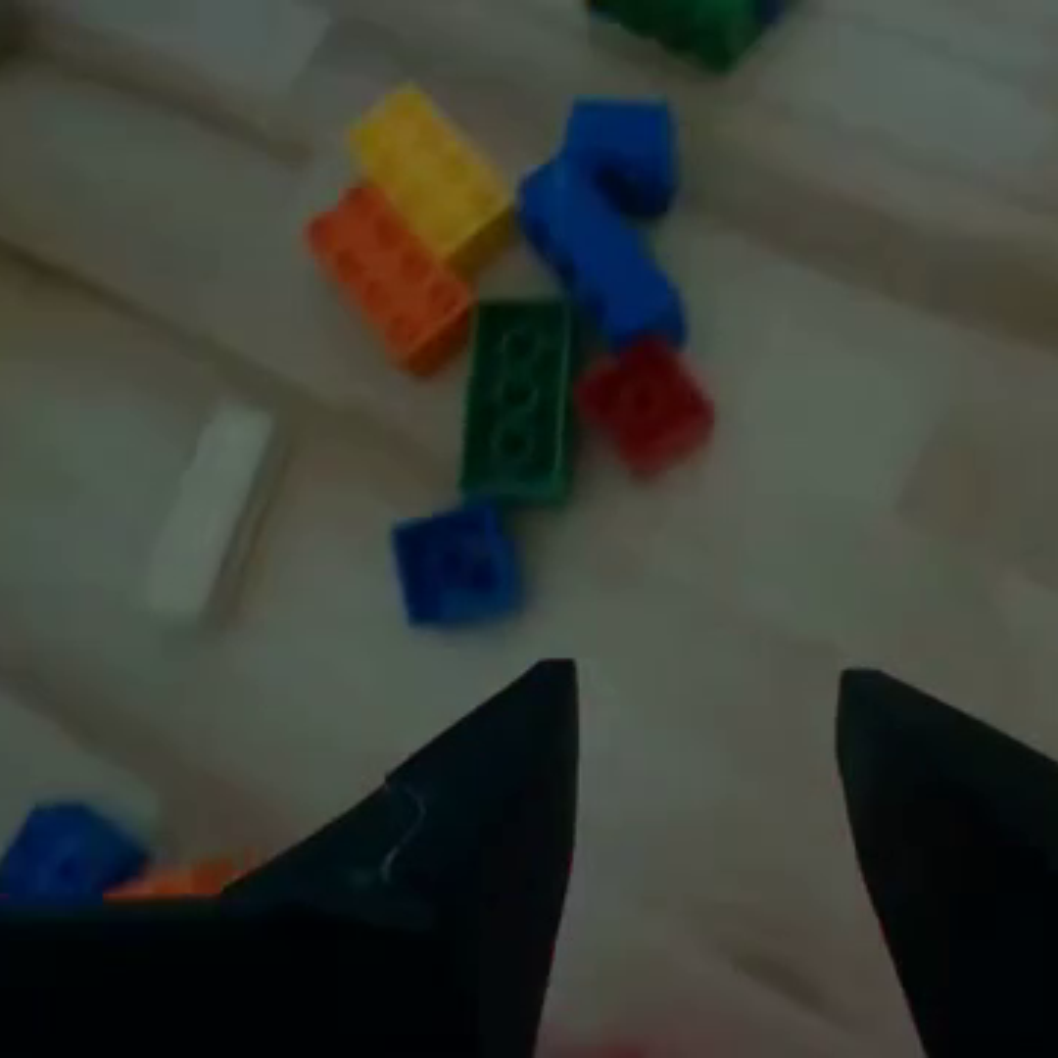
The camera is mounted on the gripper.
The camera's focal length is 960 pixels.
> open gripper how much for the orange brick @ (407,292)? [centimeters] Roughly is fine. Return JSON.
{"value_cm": 3}
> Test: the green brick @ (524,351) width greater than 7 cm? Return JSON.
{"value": false}
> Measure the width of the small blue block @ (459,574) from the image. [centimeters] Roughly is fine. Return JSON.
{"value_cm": 4}
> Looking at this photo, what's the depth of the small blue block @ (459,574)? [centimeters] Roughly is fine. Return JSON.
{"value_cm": 28}
